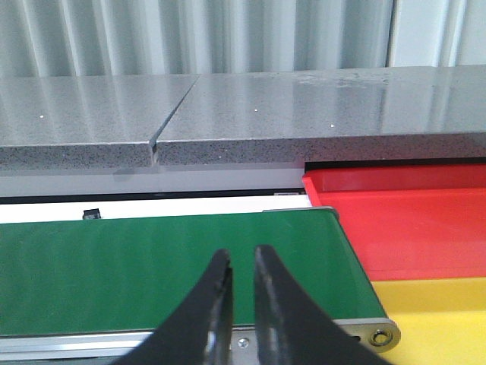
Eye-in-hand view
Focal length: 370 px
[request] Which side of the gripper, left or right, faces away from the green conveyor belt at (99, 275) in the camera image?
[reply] right
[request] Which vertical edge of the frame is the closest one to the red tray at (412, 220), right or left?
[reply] right
